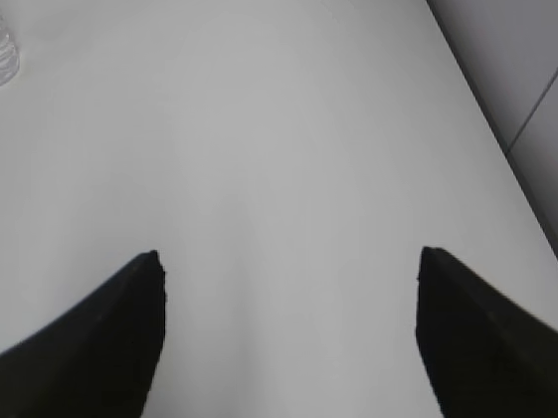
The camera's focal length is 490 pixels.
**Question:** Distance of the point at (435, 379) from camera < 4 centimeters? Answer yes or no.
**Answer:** No

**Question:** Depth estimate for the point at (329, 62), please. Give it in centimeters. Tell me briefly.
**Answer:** Relative to the camera, the point at (329, 62) sits at a depth of 51.9 centimeters.

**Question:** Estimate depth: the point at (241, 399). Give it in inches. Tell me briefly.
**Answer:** The range from the camera to the point at (241, 399) is 12.8 inches.

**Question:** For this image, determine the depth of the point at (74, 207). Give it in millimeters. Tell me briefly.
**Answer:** In this image, the depth of the point at (74, 207) is roughly 393 millimeters.

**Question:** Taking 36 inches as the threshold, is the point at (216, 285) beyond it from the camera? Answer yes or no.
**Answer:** No

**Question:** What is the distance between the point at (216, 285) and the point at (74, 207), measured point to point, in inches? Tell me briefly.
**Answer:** From the point at (216, 285) to the point at (74, 207) it is 5.2 inches.

